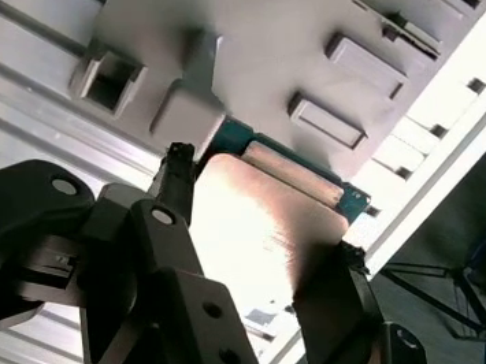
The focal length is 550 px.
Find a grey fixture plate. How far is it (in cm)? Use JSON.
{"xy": [278, 10], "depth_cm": 35.4}
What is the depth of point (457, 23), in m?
0.356
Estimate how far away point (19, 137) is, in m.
0.413
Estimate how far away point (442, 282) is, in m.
1.413
